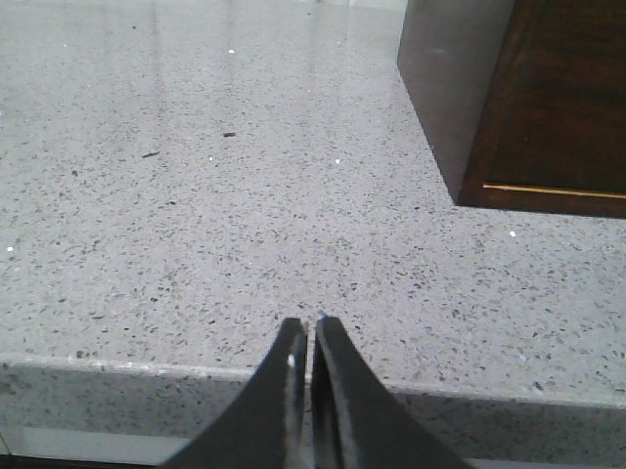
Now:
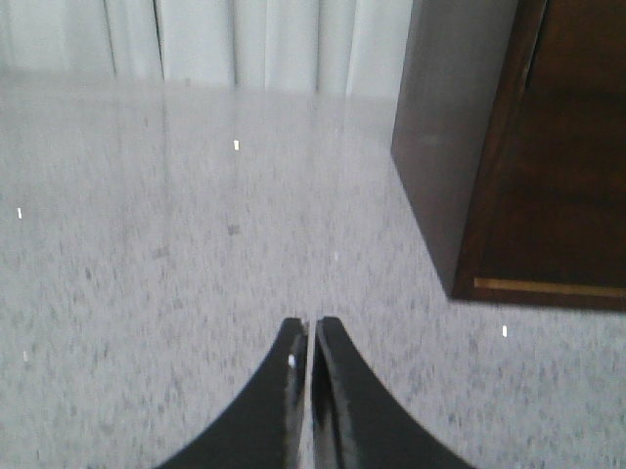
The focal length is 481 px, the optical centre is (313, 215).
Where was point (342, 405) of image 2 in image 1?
on the gripper
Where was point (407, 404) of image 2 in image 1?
[409, 299]
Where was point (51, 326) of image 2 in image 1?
[36, 221]
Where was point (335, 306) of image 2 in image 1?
[336, 208]
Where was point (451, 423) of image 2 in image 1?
[455, 318]
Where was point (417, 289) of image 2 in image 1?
[422, 194]
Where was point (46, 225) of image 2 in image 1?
[29, 125]
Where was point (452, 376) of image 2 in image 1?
[456, 274]
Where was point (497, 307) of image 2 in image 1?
[505, 210]
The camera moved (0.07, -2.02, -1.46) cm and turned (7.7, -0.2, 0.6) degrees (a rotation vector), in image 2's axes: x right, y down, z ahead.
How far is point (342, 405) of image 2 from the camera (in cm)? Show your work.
In image 1: it moves with the camera, so can't triangulate
Estimated depth: about 7.6 cm
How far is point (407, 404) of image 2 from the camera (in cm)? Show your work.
In image 1: (409, 299)
Lens distortion: small
Corrected for the turn = (409, 299) rotated by (-7.7, 0.2, -0.6) degrees = (415, 367)
Shift in y = 367 - 404 = -37 px
Pixels from centre = 367 - 215 = 152 px
Depth = (focal length * move down - pixels from centre * move ahead) / shift = (481 * (-2.02) - 152 * (-1.46)) / (-37) = (-971.62 - (-221.92)) / (-37) = -749.7 / (-37) = 20.3 cm
